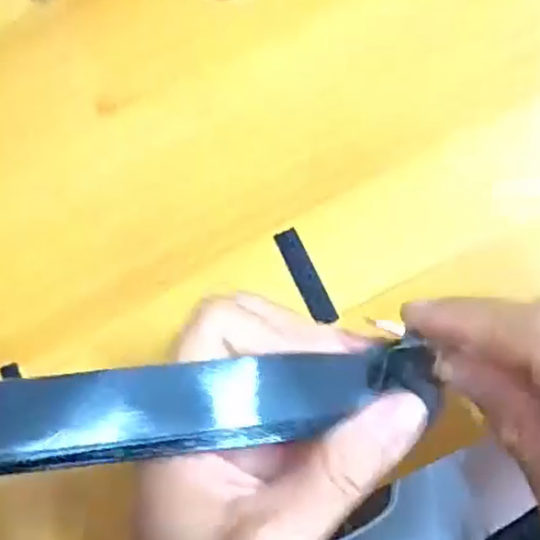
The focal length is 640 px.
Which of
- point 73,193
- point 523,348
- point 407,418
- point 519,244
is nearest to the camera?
point 523,348

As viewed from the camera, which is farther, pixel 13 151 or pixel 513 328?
pixel 13 151

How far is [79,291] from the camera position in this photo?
31.2 cm

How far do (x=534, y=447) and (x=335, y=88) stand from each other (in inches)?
7.58

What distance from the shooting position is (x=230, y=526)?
18.6cm

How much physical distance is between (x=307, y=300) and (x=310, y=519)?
12.4 cm

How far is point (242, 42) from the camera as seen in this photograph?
313mm

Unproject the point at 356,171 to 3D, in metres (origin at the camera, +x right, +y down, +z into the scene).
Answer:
(0.041, -0.046, 0.299)

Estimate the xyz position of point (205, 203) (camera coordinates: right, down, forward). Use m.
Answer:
(-0.031, -0.032, 0.310)

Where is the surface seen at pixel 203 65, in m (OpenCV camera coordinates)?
(-0.032, -0.099, 0.313)

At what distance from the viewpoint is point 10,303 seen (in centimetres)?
31.6

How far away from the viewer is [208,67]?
0.31 meters

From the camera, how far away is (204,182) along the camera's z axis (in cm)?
31.1

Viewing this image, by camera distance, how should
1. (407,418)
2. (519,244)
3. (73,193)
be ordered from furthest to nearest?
(73,193) → (519,244) → (407,418)

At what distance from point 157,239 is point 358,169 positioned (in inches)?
4.00

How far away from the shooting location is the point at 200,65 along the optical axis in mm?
314

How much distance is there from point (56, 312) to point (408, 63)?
0.669ft

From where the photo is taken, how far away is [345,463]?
0.18m

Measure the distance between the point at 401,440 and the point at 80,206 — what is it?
201mm

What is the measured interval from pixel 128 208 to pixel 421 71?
6.06 inches

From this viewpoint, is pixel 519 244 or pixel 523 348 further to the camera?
pixel 519 244

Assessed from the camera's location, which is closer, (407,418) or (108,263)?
(407,418)

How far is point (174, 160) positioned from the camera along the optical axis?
0.31 metres
